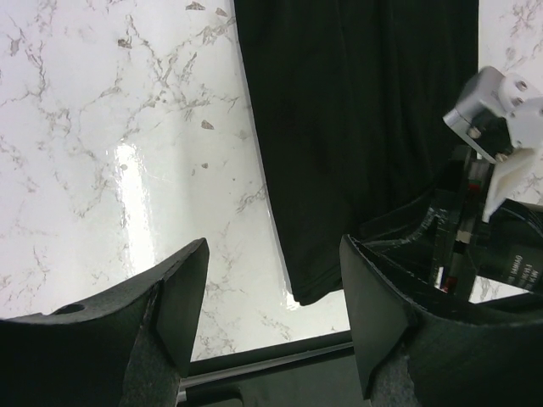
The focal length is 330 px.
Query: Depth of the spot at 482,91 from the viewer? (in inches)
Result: Its depth is about 6 inches.
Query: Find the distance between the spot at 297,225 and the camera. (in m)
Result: It's roughly 0.31 meters from the lens.
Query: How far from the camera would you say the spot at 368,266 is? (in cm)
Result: Its depth is about 11 centimeters.
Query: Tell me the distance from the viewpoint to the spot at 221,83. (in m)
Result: 0.28 meters or so.
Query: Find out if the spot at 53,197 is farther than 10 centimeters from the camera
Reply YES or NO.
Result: YES
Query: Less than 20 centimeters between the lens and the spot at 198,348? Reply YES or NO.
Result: NO
